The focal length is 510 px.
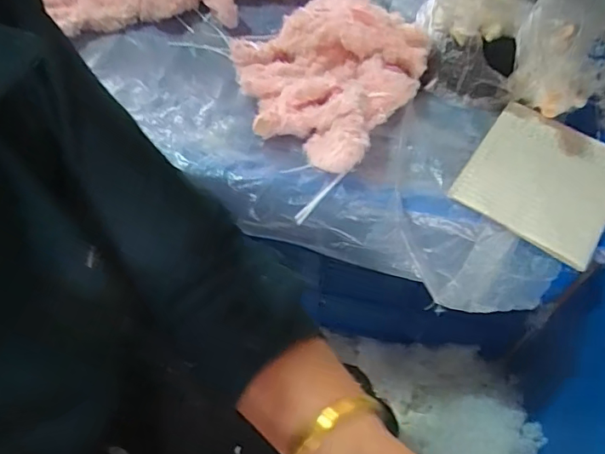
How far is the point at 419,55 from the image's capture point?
2.200 ft

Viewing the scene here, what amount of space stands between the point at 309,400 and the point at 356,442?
0.118ft

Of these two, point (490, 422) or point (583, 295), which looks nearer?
point (583, 295)

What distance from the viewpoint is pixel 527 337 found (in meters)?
0.794

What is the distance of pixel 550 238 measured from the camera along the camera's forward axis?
55.9cm

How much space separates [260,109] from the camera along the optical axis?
64.2cm

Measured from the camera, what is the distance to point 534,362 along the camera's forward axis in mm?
773

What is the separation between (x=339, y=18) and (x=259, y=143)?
0.184 meters

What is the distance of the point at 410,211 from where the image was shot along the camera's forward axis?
1.992ft

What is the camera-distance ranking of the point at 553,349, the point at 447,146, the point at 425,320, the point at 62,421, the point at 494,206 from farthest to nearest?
the point at 425,320, the point at 553,349, the point at 447,146, the point at 494,206, the point at 62,421

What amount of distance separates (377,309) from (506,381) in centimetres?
24.6

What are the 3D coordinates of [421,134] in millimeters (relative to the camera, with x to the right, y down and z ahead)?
(155, -120, 658)

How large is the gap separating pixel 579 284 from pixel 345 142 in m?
0.375

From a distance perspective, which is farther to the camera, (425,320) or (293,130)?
(425,320)

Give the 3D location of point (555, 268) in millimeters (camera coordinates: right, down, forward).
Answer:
(291, 48, 574)

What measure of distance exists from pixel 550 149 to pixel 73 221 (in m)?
0.587

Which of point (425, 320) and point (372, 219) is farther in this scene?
point (425, 320)

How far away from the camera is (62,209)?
8.93 inches

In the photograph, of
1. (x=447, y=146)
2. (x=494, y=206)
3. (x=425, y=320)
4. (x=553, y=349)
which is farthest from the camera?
(x=425, y=320)

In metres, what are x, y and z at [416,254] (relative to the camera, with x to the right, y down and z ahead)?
(0.134, 0.032, 0.592)

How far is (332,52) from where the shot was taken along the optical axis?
26.59 inches

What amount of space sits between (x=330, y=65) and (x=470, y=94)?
192mm

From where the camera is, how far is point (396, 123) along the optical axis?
66.4 cm
